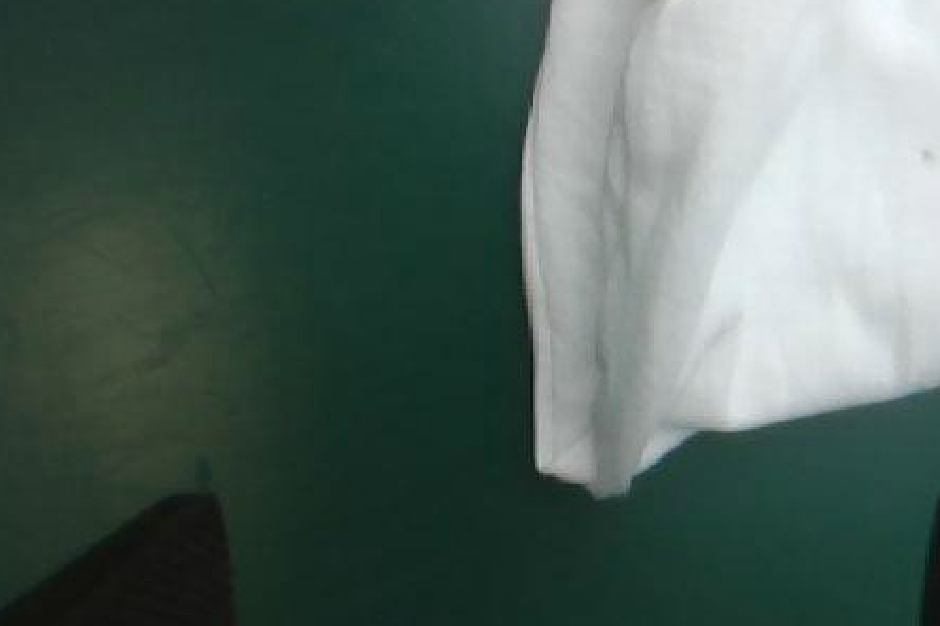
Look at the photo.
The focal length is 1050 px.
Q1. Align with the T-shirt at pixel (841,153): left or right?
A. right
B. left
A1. A

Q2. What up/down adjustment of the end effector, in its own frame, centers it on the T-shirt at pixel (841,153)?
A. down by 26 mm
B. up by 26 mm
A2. B

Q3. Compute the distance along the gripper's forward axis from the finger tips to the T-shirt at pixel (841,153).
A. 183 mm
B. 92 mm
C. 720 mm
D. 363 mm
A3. B

